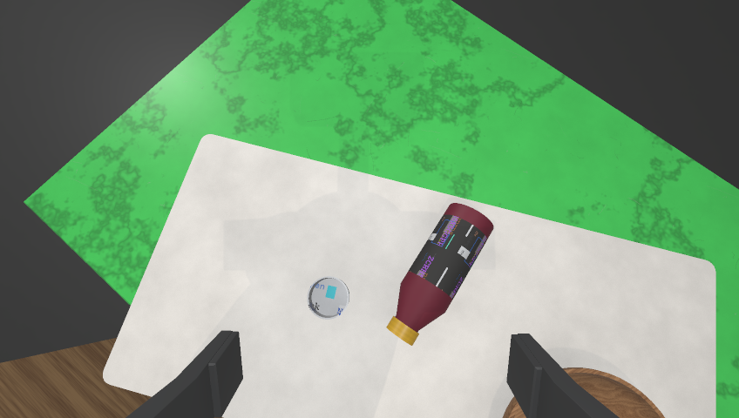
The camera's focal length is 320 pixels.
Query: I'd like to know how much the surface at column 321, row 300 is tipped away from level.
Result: 0°
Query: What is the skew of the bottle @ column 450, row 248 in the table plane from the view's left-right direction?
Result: 56°
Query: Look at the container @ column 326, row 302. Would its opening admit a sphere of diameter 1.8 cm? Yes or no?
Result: Yes
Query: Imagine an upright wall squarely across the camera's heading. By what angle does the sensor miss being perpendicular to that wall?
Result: 13°
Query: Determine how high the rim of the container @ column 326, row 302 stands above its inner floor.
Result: 1.8 cm
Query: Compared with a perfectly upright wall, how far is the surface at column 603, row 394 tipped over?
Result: 40°
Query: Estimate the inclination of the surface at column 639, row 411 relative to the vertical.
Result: 25°
